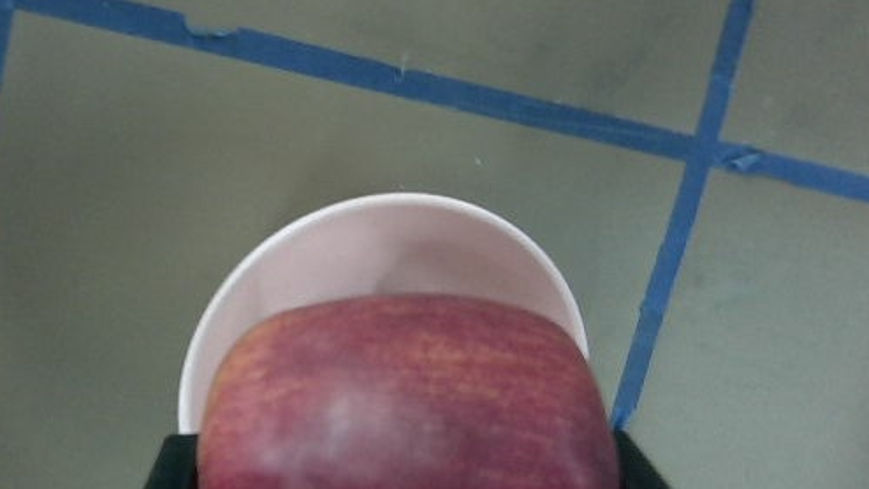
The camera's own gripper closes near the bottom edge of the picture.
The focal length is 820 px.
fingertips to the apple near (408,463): 3.3 centimetres
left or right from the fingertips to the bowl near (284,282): left
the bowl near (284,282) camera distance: 24.3 centimetres
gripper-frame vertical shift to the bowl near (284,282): 1.9 centimetres up
